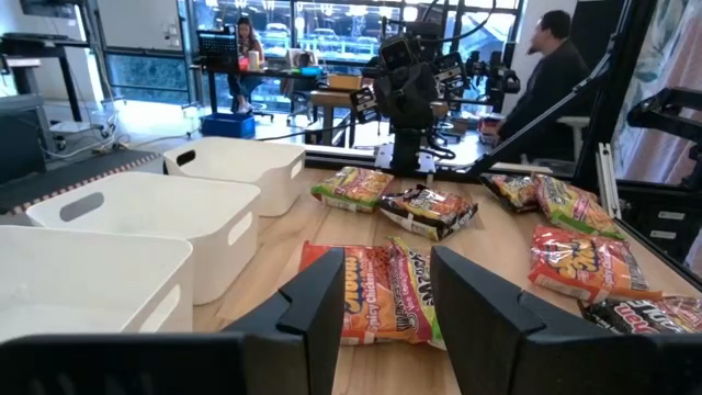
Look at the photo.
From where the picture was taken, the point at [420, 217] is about 50.8 cm away.
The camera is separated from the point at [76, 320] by 31.4 cm.
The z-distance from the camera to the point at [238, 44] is 385.4 cm.
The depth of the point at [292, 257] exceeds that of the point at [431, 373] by 15.0 cm.
